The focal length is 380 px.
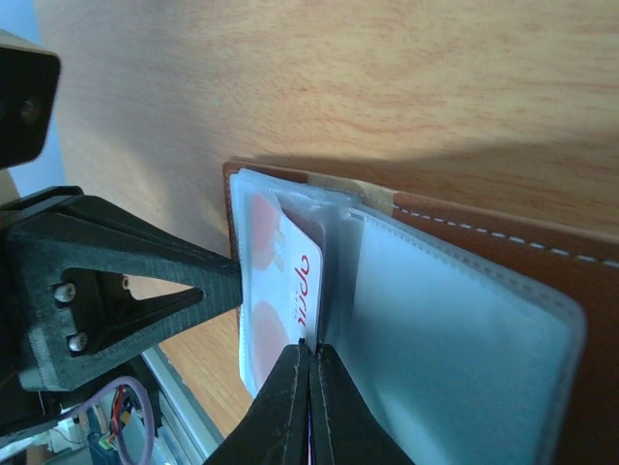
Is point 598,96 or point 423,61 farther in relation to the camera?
point 423,61

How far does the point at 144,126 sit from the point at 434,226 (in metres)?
0.20

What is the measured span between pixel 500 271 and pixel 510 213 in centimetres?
1.2

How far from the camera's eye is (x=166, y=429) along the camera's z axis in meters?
0.34

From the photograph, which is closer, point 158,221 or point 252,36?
point 252,36

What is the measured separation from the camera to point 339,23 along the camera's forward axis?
100mm

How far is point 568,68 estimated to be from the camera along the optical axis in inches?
2.53

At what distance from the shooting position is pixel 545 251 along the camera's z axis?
0.07 meters

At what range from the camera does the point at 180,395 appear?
31.1 centimetres

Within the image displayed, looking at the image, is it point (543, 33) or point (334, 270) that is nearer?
point (543, 33)

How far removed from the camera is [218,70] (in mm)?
153

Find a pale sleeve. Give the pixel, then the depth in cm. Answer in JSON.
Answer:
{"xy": [435, 329], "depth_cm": 7.9}

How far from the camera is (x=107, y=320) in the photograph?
0.16 meters

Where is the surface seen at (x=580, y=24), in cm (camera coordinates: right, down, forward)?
(4.5, -3.4, 6.2)

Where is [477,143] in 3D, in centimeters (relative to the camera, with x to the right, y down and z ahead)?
(3.5, -1.8, 7.9)

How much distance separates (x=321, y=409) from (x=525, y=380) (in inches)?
1.44

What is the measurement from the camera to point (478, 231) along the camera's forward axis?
0.269 ft

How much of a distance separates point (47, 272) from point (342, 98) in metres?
0.11
